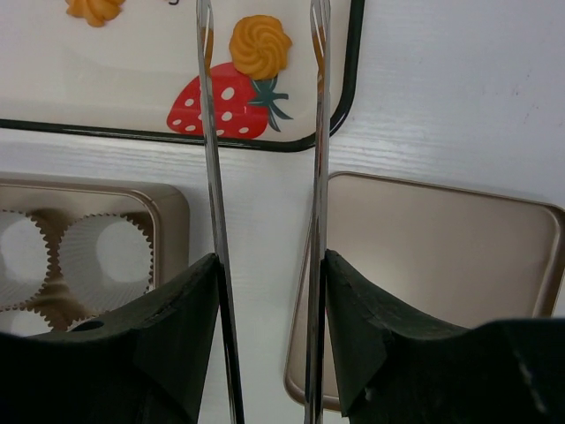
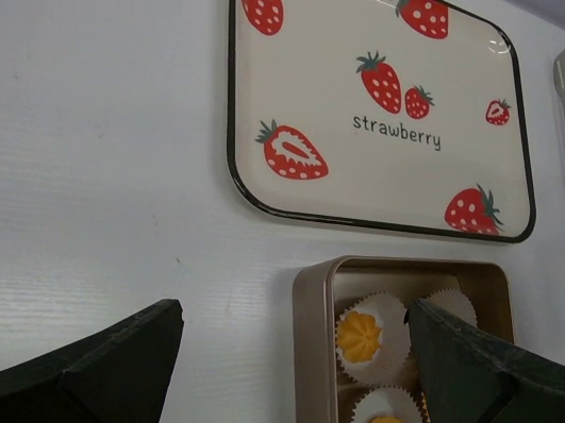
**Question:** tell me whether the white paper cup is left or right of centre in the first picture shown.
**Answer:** left

